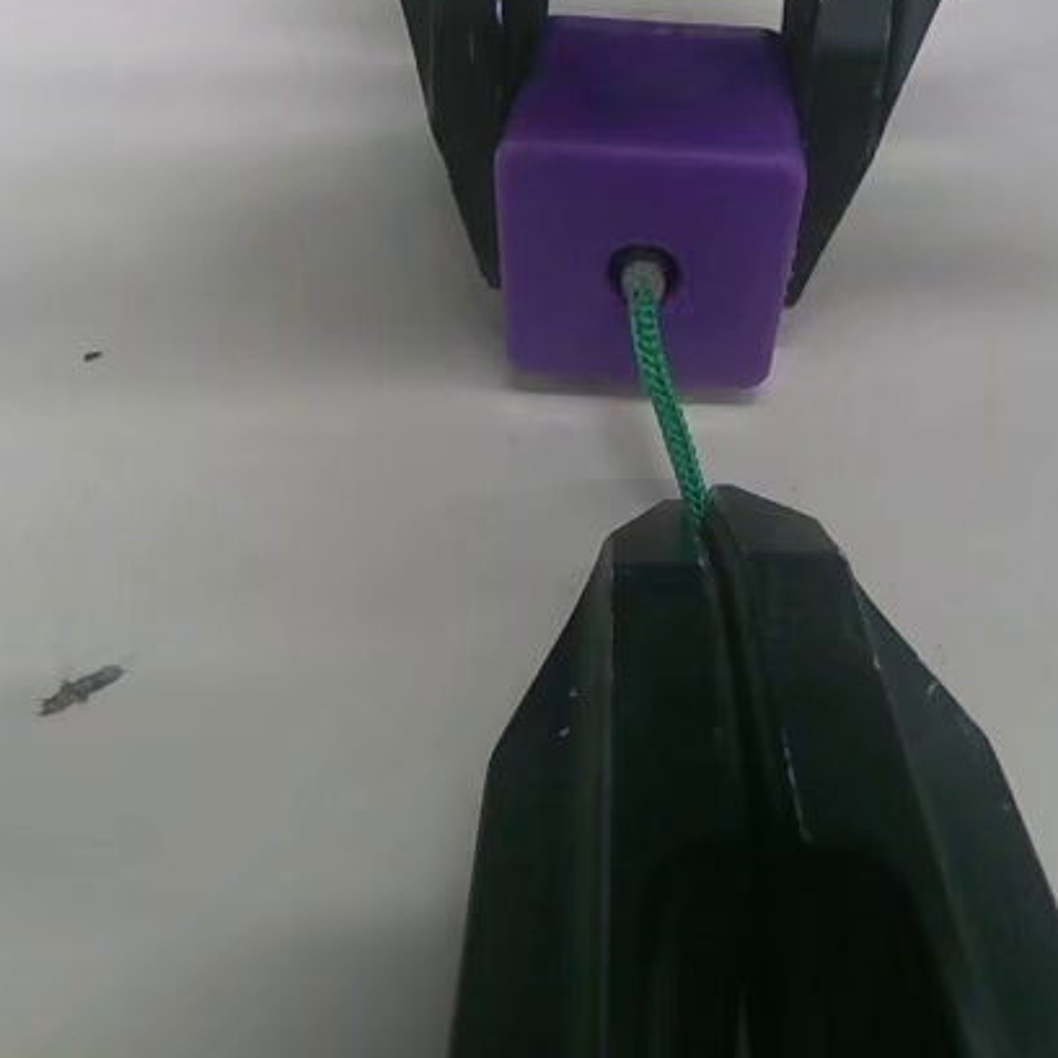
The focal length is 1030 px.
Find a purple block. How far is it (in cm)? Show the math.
Location: (653, 133)
Edge pixels: (497, 192), (797, 212)
Apparent size = √((797 - 497)² + (212 - 192)²) = 301 px
Physical size ≈ 2.9 cm
Depth = focal length × physical size / apparent size = 1030 × 2.9 / 301 = 9.9 cm
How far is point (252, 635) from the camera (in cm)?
10.0
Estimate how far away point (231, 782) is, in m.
0.091
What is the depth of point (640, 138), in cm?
9.7
